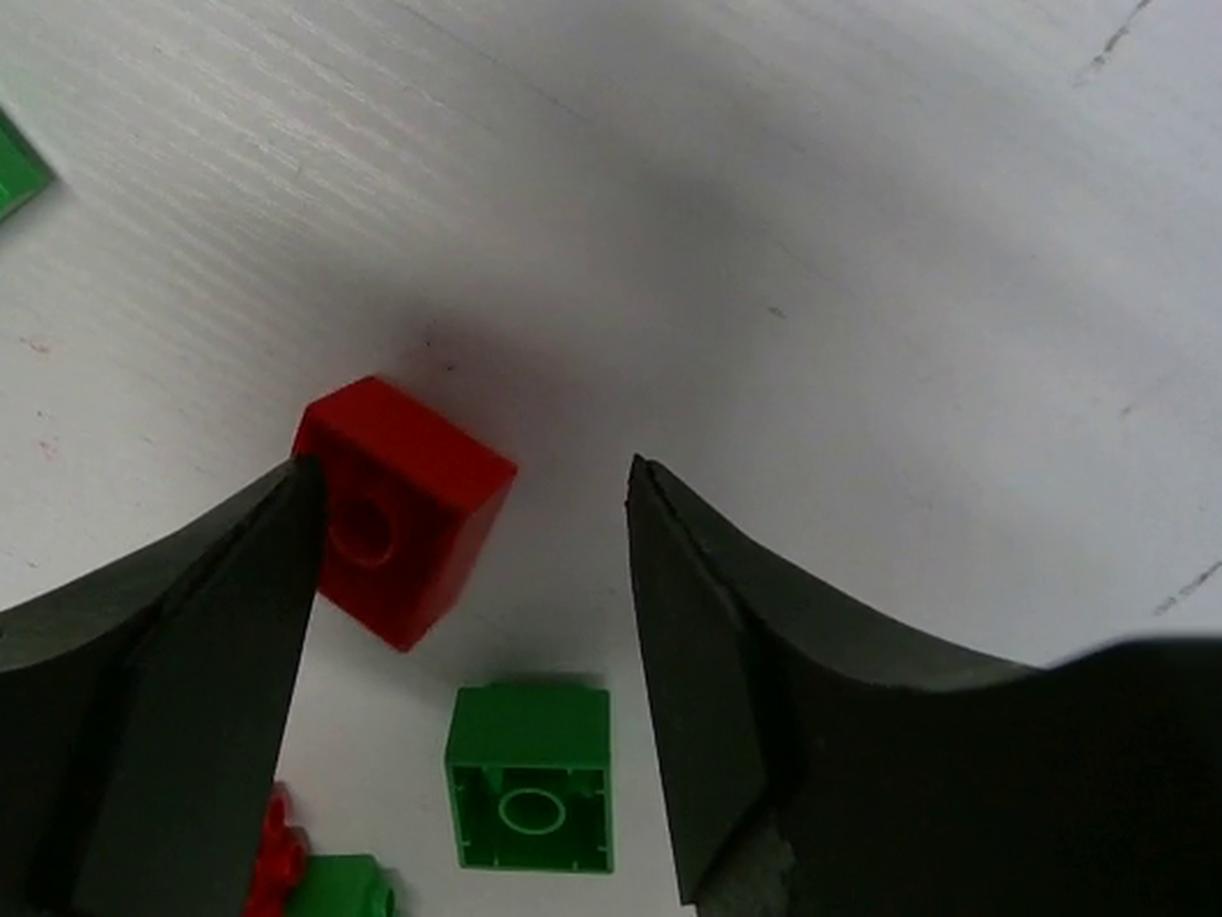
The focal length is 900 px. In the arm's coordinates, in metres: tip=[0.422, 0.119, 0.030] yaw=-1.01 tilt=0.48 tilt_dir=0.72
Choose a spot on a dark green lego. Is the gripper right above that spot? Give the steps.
Dark green lego: at (529, 743)
Where the gripper would land: (475, 478)
Offset right in the picture ≈ 0.010 m
Offset up in the picture ≈ -0.058 m
Picture right, in the arm's axes = (cos(yaw), sin(yaw)) = (cos(-1.01), sin(-1.01)) = (0.532, -0.847)
Picture up, in the arm's axes = (-sin(yaw), cos(yaw)) = (0.847, 0.532)
Move = offset right × picture right + offset up × picture up = 0.010 × (0.532, -0.847) + (-0.058) × (0.847, 0.532) = (-0.044, -0.039) m
Goal = tip + move = (0.422, 0.119) + (-0.044, -0.039) = (0.378, 0.080) m
Length of the move = √((-0.044)² + (-0.039)²) = 0.059 m
Lined up (within 0.02 m)? 0.059 ≥ 0.02, so no
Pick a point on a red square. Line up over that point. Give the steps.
Red square: at (416, 490)
Where the gripper would land: (475, 478)
Offset right in the picture ≈ -0.008 m
Offset up in the picture ≈ 0.000 m
Picture right, in the arm's axes = (cos(yaw), sin(yaw)) = (cos(-1.01), sin(-1.01)) = (0.532, -0.847)
Picture up, in the arm's axes = (-sin(yaw), cos(yaw)) = (0.847, 0.532)
Move = offset right × picture right + offset up × picture up = -0.008 × (0.532, -0.847) + 0.000 × (0.847, 0.532) = (-0.004, 0.007) m
Goal = tip + move = (0.422, 0.119) + (-0.004, 0.007) = (0.418, 0.126) m
Length of the move = √((-0.004)² + 0.007²) = 0.008 m
Lined up already (within 0.02 m)? 0.008 < 0.02, so yes
